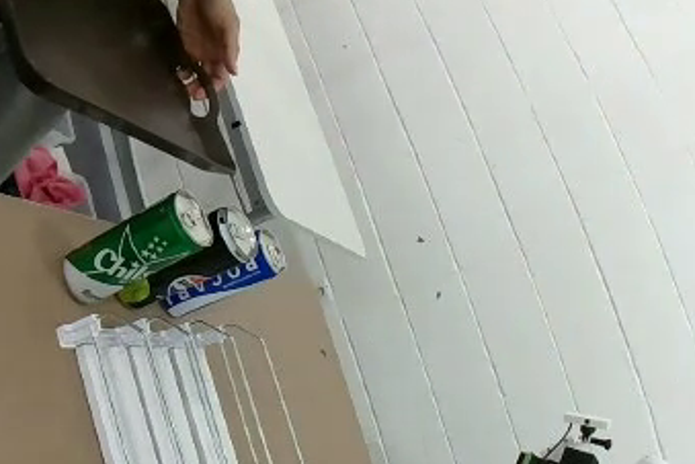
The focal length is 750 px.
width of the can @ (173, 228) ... 4.9 cm
